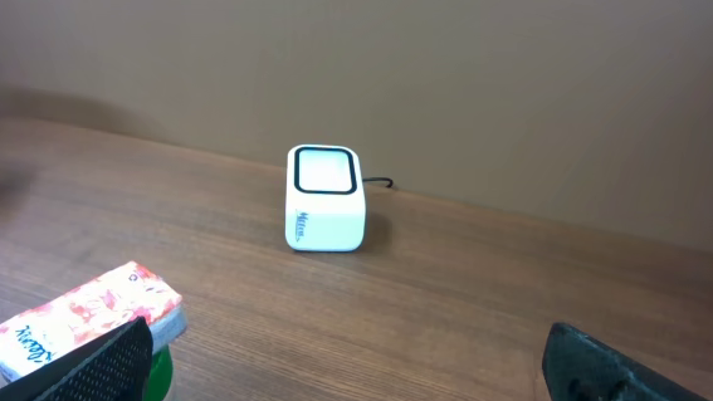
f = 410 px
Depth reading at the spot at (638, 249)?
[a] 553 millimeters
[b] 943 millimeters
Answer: a
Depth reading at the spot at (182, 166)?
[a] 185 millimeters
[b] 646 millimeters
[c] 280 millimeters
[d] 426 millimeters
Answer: b
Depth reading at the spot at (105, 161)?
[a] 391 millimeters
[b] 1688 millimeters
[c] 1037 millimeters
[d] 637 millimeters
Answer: d
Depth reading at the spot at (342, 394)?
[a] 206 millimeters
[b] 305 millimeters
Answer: b
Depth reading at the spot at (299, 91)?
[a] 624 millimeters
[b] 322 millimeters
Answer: a
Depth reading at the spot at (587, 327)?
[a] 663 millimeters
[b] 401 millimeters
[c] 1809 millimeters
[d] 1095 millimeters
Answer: b
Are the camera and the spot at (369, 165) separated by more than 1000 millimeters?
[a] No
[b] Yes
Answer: a
